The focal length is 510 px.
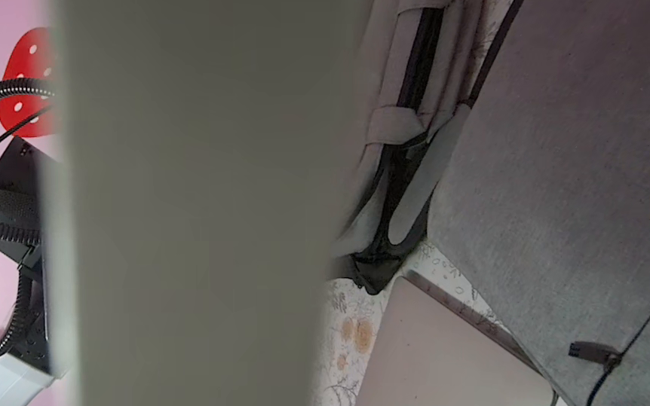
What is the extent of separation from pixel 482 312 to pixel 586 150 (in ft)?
0.517

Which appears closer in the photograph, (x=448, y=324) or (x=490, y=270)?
(x=490, y=270)

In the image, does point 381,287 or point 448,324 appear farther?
point 381,287

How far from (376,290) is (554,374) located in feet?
0.851

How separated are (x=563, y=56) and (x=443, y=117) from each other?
15.3cm

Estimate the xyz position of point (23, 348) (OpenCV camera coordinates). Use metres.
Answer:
(-0.244, 0.113, 0.370)

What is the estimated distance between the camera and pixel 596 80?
1.315 ft

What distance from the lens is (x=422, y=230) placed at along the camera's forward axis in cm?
57.3

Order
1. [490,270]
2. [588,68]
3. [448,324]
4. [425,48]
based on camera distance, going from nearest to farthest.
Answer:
[588,68]
[490,270]
[448,324]
[425,48]

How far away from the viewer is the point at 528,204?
0.427 metres

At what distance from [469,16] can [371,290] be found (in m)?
0.294

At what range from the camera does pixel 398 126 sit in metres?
0.570

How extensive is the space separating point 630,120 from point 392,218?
26.3 centimetres

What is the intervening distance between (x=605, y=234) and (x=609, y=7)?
0.485 feet

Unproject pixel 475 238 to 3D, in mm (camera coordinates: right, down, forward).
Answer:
(113, 25, 471)

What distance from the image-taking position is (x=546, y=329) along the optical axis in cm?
39.0

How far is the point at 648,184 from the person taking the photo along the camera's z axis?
0.355 m

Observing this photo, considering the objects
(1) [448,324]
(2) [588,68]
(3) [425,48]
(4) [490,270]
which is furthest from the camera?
(3) [425,48]

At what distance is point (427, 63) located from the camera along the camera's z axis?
581 millimetres

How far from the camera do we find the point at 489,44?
0.566m

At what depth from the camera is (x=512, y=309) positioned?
41.7 cm

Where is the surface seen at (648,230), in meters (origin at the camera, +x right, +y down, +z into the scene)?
(0.169, 0.013, 0.347)

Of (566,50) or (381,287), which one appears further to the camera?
(381,287)
